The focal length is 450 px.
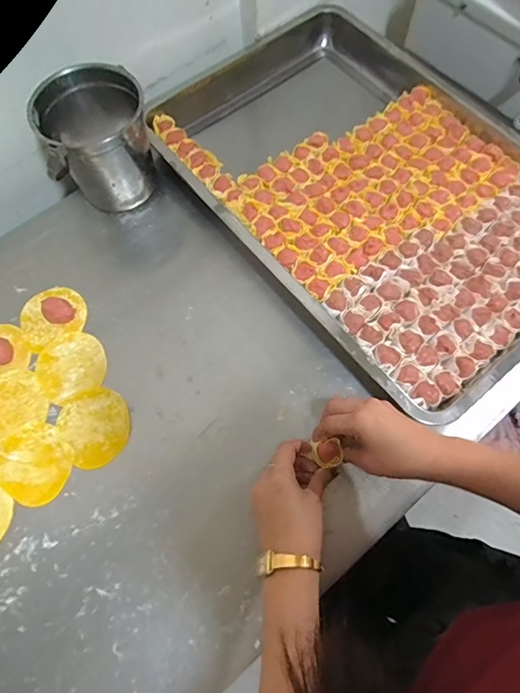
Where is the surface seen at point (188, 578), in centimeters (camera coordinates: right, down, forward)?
(-7.2, 23.6, 45.3)

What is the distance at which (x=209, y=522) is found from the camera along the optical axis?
0.47 metres

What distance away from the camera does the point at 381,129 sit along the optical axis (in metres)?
0.63

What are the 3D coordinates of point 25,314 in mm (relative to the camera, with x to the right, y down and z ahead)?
(-299, -41, 569)

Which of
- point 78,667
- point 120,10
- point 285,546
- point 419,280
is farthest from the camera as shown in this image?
point 120,10

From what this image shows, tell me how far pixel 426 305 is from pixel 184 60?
511mm

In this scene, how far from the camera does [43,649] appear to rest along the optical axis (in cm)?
43.6

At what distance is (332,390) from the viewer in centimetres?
52.4

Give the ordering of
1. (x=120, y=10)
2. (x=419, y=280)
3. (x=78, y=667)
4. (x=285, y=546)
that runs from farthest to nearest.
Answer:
(x=120, y=10)
(x=419, y=280)
(x=78, y=667)
(x=285, y=546)

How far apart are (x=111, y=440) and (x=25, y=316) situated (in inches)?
8.05

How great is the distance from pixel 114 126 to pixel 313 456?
484 millimetres

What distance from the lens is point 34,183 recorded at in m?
0.66

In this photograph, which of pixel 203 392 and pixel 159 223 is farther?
pixel 159 223

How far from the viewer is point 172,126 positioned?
639 millimetres

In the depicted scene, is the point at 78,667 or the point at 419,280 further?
the point at 419,280

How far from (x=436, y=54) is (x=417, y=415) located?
675 mm

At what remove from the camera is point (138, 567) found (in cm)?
46.0

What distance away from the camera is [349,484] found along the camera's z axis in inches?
18.94

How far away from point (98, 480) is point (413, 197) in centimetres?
52.0

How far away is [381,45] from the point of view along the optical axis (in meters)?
0.69

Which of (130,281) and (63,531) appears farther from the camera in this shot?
(130,281)

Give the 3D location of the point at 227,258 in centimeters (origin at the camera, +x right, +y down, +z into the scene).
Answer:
(-4.4, -11.8, 59.8)

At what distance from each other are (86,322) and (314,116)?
1.673 ft
